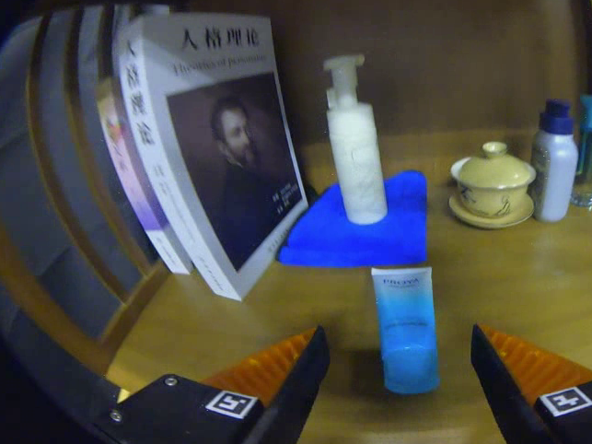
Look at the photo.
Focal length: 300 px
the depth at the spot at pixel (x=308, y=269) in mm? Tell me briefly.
About 278 mm.
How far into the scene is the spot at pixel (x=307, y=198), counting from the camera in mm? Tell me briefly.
375 mm.
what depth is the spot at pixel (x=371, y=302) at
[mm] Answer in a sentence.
I'd estimate 222 mm.
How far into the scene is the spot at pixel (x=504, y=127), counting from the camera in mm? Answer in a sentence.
The depth is 287 mm.
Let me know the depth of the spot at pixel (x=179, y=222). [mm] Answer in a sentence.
The depth is 226 mm.
